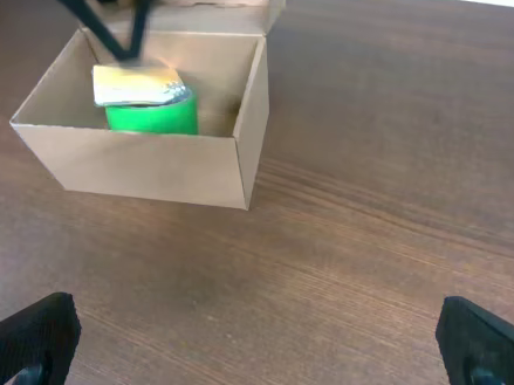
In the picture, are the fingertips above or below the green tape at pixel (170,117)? The fingertips appear below the green tape at pixel (170,117) in the picture.
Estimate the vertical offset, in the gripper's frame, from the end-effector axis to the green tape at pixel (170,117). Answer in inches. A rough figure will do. It's 1 in down in the gripper's frame.
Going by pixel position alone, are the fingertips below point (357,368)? No.
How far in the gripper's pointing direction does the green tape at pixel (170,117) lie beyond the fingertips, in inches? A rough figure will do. Roughly 10 in ahead of the tips.
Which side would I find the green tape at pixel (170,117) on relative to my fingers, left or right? My answer: left.
